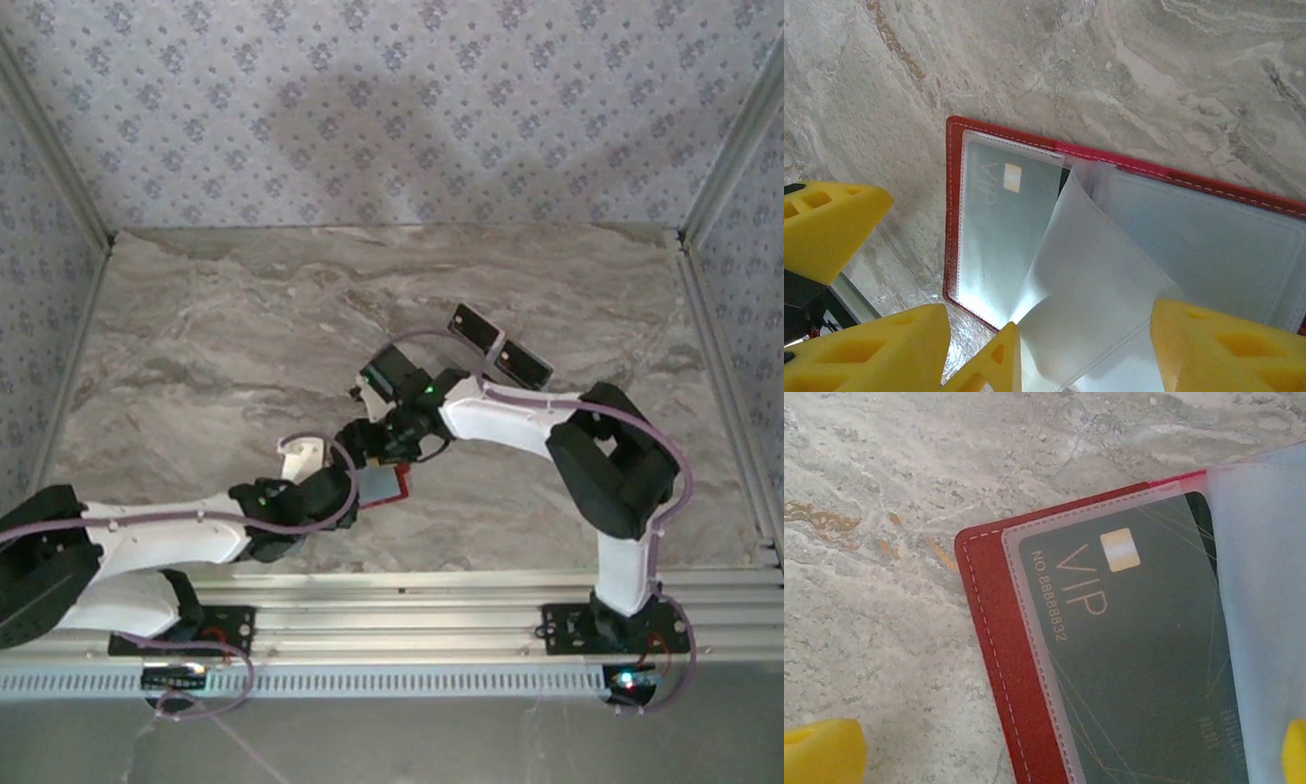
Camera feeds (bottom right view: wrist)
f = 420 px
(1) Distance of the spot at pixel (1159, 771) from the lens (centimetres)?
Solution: 10.3cm, roughly.
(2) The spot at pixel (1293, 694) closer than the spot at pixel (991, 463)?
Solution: Yes.
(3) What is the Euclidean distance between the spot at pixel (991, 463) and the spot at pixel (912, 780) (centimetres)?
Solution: About 9.2cm, straight-line.
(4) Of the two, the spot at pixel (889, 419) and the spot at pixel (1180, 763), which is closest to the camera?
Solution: The spot at pixel (1180, 763) is nearer.
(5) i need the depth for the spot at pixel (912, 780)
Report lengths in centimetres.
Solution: Around 11.2cm.
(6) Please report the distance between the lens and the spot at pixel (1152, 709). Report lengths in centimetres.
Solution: Close to 10.6cm.
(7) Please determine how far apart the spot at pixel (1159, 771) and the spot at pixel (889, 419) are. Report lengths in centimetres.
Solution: Estimated: 13.0cm.
